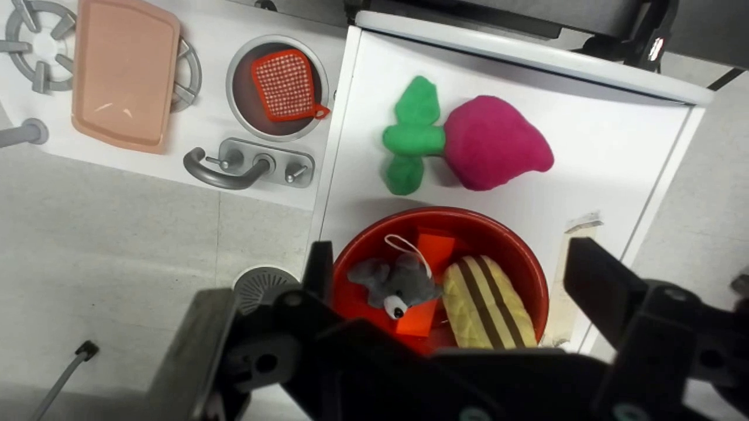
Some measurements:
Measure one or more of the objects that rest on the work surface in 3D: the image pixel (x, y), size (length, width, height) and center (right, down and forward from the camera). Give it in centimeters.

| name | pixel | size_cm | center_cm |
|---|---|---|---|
| pink plush beet | [488, 143] | [6.0, 5.5, 4.6] | [7.7, -4.9, 29.2] |

